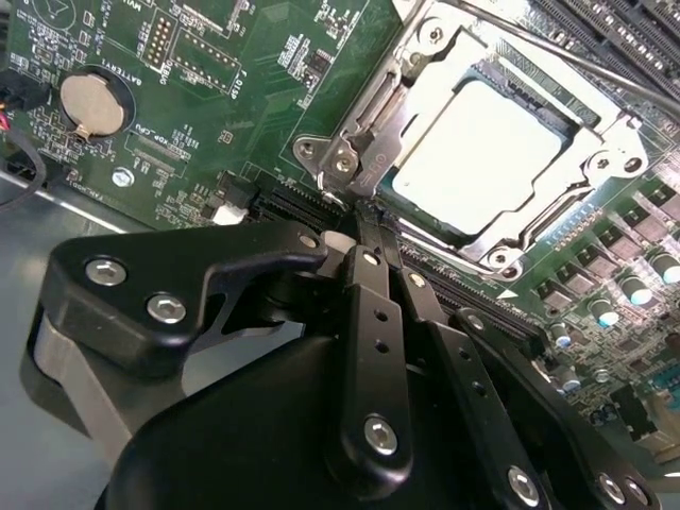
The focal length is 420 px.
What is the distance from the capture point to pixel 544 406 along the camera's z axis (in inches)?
3.72

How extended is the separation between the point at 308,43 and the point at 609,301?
0.155 metres

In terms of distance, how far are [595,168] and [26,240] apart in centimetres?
18.8

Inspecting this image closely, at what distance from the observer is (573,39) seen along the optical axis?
0.119 m

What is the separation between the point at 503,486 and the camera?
2.47 inches

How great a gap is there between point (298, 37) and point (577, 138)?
9.0 centimetres

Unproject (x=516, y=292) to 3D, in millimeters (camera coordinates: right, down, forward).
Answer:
(75, 17, 175)

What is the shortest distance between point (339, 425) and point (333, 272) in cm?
5.7

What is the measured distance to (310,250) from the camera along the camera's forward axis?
0.109m

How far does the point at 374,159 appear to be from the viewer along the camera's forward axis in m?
0.137

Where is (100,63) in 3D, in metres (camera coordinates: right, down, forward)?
(-0.075, -0.060, 0.131)

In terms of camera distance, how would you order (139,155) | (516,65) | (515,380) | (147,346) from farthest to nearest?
(139,155) > (516,65) > (515,380) > (147,346)

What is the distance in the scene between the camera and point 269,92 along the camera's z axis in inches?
5.26

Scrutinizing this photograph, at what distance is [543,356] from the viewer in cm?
17.7

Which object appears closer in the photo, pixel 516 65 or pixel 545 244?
pixel 516 65

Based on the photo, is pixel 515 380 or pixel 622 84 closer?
pixel 515 380

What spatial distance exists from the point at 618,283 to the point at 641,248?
0.061 ft

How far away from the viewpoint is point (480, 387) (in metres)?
0.086

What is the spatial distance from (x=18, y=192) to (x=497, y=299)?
188 millimetres

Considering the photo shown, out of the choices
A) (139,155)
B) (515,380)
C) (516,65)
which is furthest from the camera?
(139,155)

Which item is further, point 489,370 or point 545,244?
point 545,244

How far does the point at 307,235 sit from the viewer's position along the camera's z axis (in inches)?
4.51

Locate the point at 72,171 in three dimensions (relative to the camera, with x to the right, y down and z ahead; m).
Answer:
(-0.098, -0.030, 0.154)
